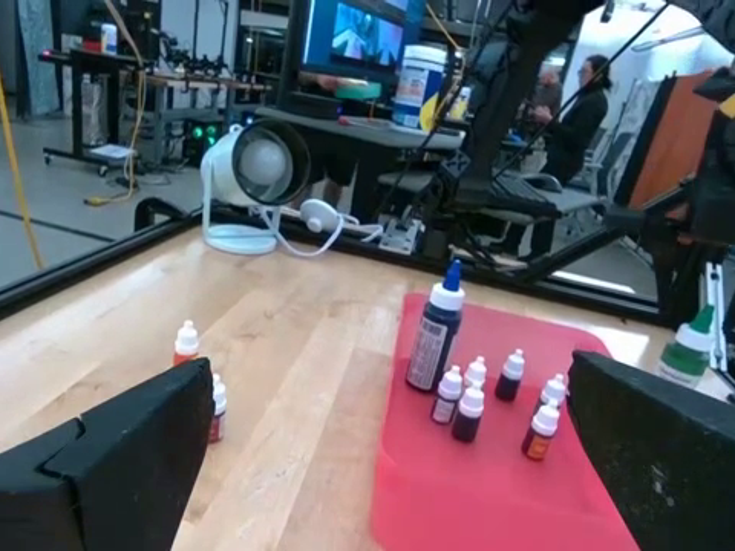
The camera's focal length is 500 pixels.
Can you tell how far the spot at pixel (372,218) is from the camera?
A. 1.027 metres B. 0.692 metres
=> A. 1.027 metres
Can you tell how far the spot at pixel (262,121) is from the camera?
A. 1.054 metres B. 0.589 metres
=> B. 0.589 metres
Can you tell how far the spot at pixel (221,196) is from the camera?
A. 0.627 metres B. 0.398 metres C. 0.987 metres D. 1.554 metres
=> A. 0.627 metres
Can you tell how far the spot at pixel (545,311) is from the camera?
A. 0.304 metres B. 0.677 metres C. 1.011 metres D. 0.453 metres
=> B. 0.677 metres
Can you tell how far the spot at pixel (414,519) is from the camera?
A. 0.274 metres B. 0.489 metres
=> A. 0.274 metres
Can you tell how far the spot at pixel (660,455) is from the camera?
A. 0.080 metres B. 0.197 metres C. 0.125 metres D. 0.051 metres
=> A. 0.080 metres
